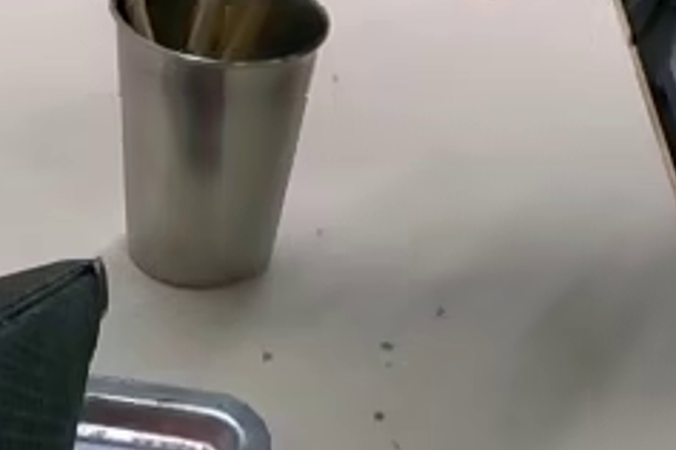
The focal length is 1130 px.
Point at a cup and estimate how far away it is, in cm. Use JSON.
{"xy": [206, 129], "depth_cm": 30.9}
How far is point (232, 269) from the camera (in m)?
0.346
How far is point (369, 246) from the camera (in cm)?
37.9
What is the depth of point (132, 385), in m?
0.289
